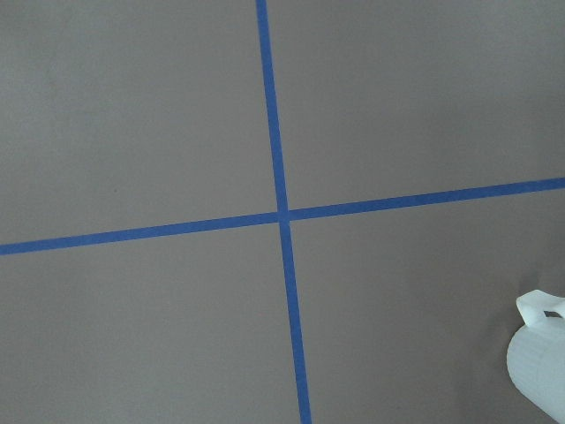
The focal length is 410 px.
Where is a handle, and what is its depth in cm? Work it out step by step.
Position in the image: (532, 305)
Opposite edges: (537, 290), (545, 318)
Apparent size = √((545 − 537)² + (318 − 290)²) = 29 px
Real size ≈ 2.3 cm
Depth = focal length × real size ÷ apparent size = 410 × 2.3 ÷ 29 = 32.5 cm
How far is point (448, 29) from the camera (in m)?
0.386
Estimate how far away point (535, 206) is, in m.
0.372
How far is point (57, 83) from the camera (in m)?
0.407
